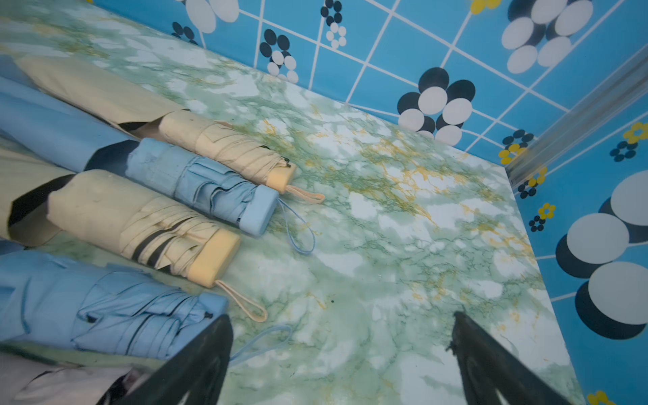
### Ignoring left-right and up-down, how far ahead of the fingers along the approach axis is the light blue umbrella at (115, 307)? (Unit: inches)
~2 inches

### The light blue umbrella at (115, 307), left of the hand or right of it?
Left

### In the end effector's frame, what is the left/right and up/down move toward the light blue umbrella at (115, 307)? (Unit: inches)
7 inches to the left, 2 inches down

